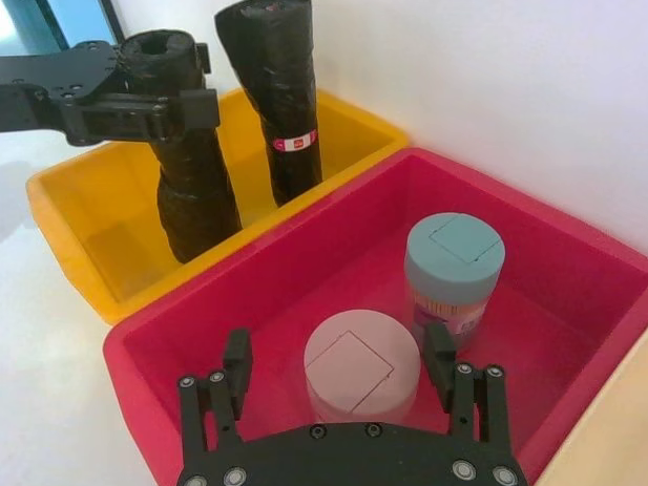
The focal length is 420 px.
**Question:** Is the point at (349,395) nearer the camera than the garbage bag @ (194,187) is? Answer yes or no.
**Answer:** Yes.

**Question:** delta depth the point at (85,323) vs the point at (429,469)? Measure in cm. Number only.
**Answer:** 20.3

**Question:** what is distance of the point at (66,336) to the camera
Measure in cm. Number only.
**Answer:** 29.1

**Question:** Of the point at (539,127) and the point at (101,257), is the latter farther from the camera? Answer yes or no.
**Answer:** Yes.

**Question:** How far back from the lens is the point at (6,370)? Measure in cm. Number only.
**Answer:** 27.7

